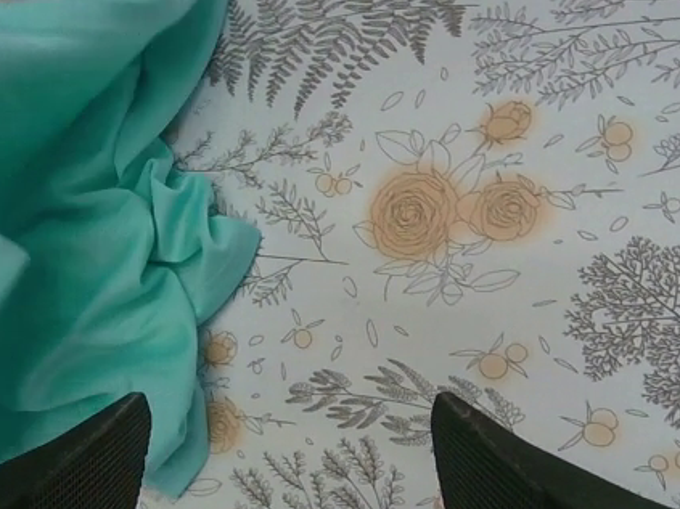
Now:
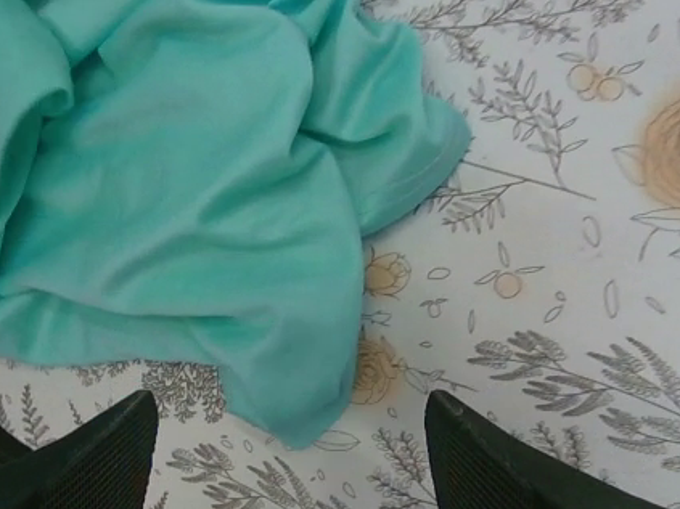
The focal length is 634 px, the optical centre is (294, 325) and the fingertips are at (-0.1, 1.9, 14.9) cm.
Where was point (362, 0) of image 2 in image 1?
[178, 161]
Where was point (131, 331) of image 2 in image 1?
[44, 422]
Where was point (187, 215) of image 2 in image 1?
[72, 332]
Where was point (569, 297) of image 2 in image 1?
[344, 338]
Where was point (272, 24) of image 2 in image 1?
[123, 197]
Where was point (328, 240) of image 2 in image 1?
[166, 330]
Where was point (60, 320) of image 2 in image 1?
out of view
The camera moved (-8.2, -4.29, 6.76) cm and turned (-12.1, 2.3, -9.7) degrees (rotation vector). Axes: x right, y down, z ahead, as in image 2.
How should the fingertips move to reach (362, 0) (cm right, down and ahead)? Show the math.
In image 1: (178, 161)
Lens distortion: small
Without the rotation = (178, 161) rotated by (12.1, -2.3, 9.7) degrees = (185, -16)
Disparity in x = 185 - 362 = -177 px
Pixels from centre = 185 - 294 = -109 px
Depth = (focal length * move right - pixels from centre * move ahead) / disparity = (634 * (-8.2) - (-109) * 6.76) / (-177) = (-5198.8 - (-736.84)) / (-177) = -4461.96 / (-177) = 25.2 cm
Right of the camera = (x - centre x) * depth / focal length = (362 - 294) * 25.2 / 634 = 2.7 cm
Down from the camera = (y - centre y) * depth / focal length = (0 - 325) * 25.2 / 634 = -12.9 cm
From the fingertips = (right, down, depth) - fingertips = (2.7, -12.9, 25.2) - (-0.1, 1.9, 14.9) = (2.8, -14.8, 10.3) cm
Is that point where the fingertips would close? no
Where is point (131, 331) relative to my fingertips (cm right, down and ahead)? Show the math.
In image 1: (44, 422)
Lens distortion: small
Without the rotation = (44, 422) rotated by (12.1, -2.3, 9.7) degrees = (13, 242)
Disparity in x = 13 - 131 = -118 px
Pixels from centre = 13 - 294 = -281 px
Depth = (focal length * move right - pixels from centre * move ahead) / disparity = (634 * (-8.2) - (-281) * 6.76) / (-118) = (-5198.8 - (-1899.56)) / (-118) = -3299.24 / (-118) = 28.0 cm
Right of the camera = (x - centre x) * depth / focal length = (131 - 294) * 28.0 / 634 = -7.2 cm
Down from the camera = (y - centre y) * depth / focal length = (331 - 325) * 28.0 / 634 = 0.3 cm
From the fingertips = (right, down, depth) - fingertips = (-7.2, 0.3, 28.0) - (-0.1, 1.9, 14.9) = (-7.1, -1.6, 13.1) cm
Is that point where the fingertips would close? no
